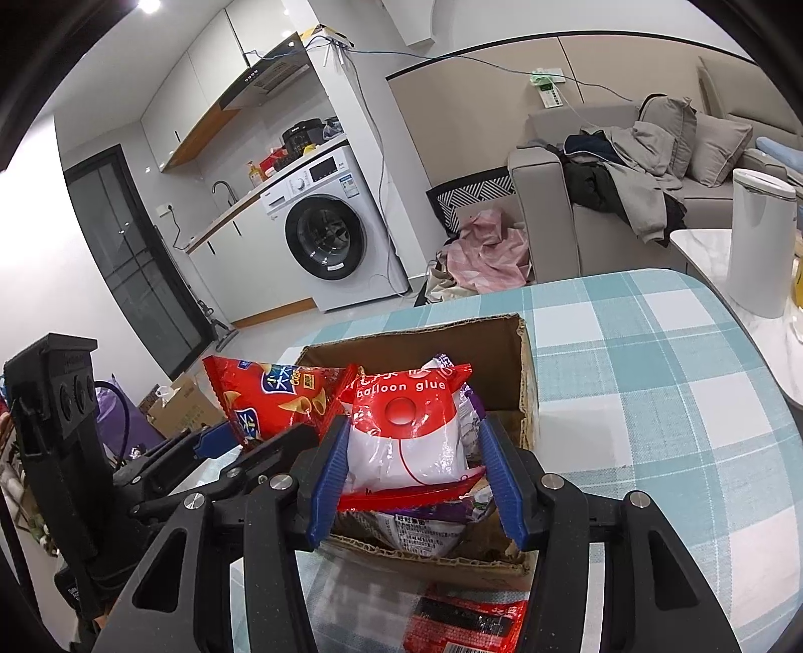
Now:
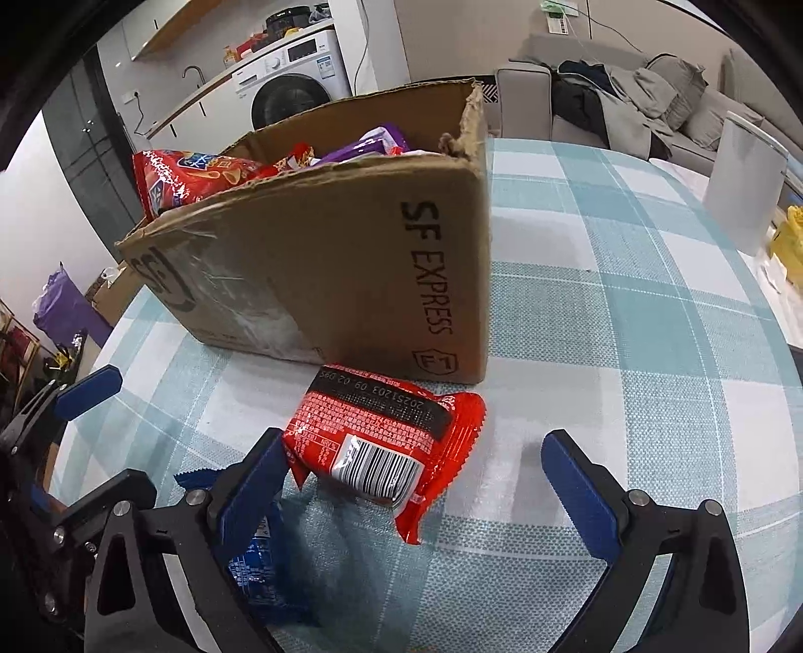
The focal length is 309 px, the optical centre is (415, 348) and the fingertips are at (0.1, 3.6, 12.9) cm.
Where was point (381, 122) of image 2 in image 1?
[440, 350]
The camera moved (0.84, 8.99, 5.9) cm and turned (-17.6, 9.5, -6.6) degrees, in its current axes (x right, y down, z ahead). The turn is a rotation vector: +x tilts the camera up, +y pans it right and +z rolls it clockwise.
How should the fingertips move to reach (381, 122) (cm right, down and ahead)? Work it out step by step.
Match in image 1: (440, 350)
Lens distortion: too large to triangulate
Depth by eye ≈ 17.6 cm
Right of the camera ≈ -2.4 cm
Down from the camera ≈ -16.0 cm
From the fingertips = (right, down, depth) - fingertips = (-2.4, -16.0, 17.6) - (0.1, 3.6, 12.9) = (-2.5, -19.6, 4.7) cm
Between the fingers? no
